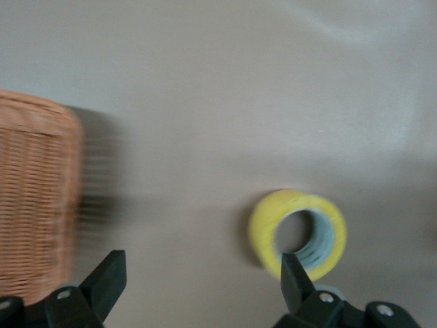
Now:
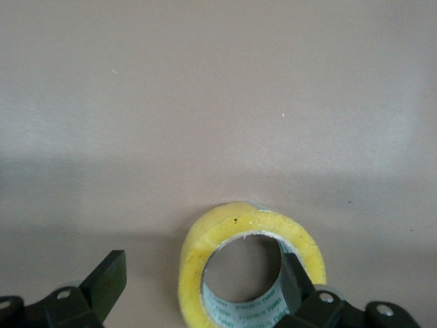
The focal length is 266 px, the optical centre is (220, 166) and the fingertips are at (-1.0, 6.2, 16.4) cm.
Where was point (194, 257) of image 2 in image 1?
[267, 224]
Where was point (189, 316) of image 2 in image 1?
[264, 257]
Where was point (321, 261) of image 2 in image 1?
[344, 227]
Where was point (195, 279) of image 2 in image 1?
[268, 237]
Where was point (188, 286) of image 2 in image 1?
[264, 240]
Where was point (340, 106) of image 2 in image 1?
[359, 125]
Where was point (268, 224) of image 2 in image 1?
[313, 204]
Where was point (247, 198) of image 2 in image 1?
[293, 186]
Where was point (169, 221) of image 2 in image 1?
[245, 199]
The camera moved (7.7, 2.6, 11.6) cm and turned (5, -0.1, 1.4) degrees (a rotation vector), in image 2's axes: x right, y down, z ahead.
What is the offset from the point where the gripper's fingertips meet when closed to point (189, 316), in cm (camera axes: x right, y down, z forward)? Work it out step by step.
In image 1: (264, 257)
Lens distortion: small
Corrected for the turn = (264, 257) rotated by (-5, 0.1, -1.4) degrees = (269, 283)
Disparity in x = 269 − 189 = 80 px
Pixels from centre = 269 − 220 = 49 px
Depth = (focal length × move right − pixels from centre × move ahead) / disparity = (266 × 7.7 − 49 × 11.6) / 80 = (2048.2 − 568.4) / 80 = 1479.8 / 80 = 18.5 cm
Right of the camera = (x − centre x) × depth / focal length = (189 − 220) × 18.5 / 266 = -2.2 cm
Down from the camera = (y − centre y) × depth / focal length = (316 − 166) × 18.5 / 266 = 10.4 cm
Offset = (right, down, depth) − fingertips = (-2.2, 10.4, 18.5) − (-1.0, 6.2, 16.4) = (-1.2, 4.2, 2.1) cm
Would the fingertips close on that exact spot? no
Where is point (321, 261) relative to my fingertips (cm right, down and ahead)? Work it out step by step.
In image 1: (344, 227)
Lens distortion: small
Corrected for the turn = (344, 227) rotated by (-5, 0.1, -1.4) degrees = (349, 249)
Disparity in x = 349 − 321 = 28 px
Pixels from centre = 349 − 220 = 129 px
Depth = (focal length × move right − pixels from centre × move ahead) / disparity = (266 × 7.7 − 129 × 11.6) / 28 = (2048.2 − 1496.4) / 28 = 551.8 / 28 = 19.7 cm
Right of the camera = (x − centre x) × depth / focal length = (321 − 220) × 19.7 / 266 = 7.5 cm
Down from the camera = (y − centre y) × depth / focal length = (261 − 166) × 19.7 / 266 = 7.0 cm
Offset = (right, down, depth) − fingertips = (7.5, 7.0, 19.7) − (-1.0, 6.2, 16.4) = (8.5, 0.8, 3.3) cm
Would the fingertips close on that exact spot? no
